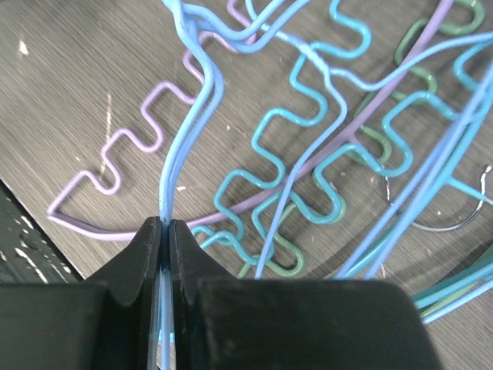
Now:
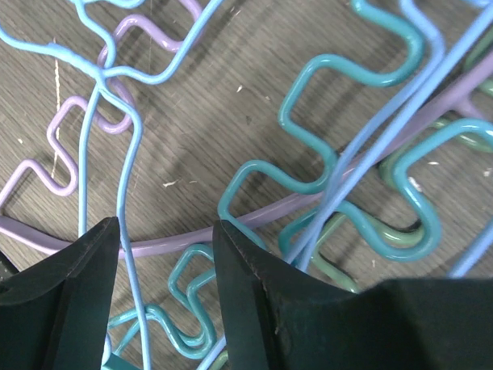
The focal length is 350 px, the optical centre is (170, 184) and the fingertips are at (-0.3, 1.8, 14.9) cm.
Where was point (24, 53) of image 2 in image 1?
[87, 101]
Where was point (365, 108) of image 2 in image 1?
[303, 141]
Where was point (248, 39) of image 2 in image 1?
[233, 99]
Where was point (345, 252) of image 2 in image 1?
[296, 233]
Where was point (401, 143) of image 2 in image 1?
[322, 160]
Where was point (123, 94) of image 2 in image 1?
[155, 128]
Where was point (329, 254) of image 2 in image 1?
[285, 234]
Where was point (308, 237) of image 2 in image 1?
[273, 217]
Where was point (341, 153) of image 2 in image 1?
[290, 167]
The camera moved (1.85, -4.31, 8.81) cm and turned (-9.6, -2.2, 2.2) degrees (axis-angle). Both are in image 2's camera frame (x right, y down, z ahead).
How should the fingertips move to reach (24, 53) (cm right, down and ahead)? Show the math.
Same point in image 1: (87, 101)
Lens distortion: small
With the camera's turn undone = (87, 101) rotated by (9.6, 2.2, -2.2) degrees = (93, 40)
Parallax in x = 93 - 24 = 69 px
Pixels from centre = 93 - 170 = -77 px
Depth = (focal length * move right - pixels from centre * move ahead) / parallax = (350 * 1.85 - (-77) * 8.81) / 69 = (647.5 - (-678.37)) / 69 = 1325.87 / 69 = 19.2 cm
Right of the camera = (x - centre x) * depth / focal length = (24 - 170) * 19.2 / 350 = -8.0 cm
Down from the camera = (y - centre y) * depth / focal length = (53 - 184) * 19.2 / 350 = -7.2 cm
From the fingertips = (right, down, depth) - fingertips = (-8.0, -7.2, 19.2) - (-0.3, 1.8, 14.9) = (-7.7, -9.0, 4.3) cm
Would the fingertips close on that exact spot? no
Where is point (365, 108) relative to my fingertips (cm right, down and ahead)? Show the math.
Same point in image 1: (303, 141)
Lens distortion: small
With the camera's turn undone = (303, 141) rotated by (9.6, 2.2, -2.2) degrees = (321, 73)
Parallax in x = 321 - 365 = -44 px
Pixels from centre = 321 - 170 = 151 px
Depth = (focal length * move right - pixels from centre * move ahead) / parallax = (350 * 1.85 - 151 * 8.81) / (-44) = (647.5 - 1330.31) / (-44) = -682.81 / (-44) = 15.5 cm
Right of the camera = (x - centre x) * depth / focal length = (365 - 170) * 15.5 / 350 = 8.6 cm
Down from the camera = (y - centre y) * depth / focal length = (108 - 184) * 15.5 / 350 = -3.4 cm
From the fingertips = (right, down, depth) - fingertips = (8.6, -3.4, 15.5) - (-0.3, 1.8, 14.9) = (8.9, -5.2, 0.6) cm
Would the fingertips close on that exact spot? no
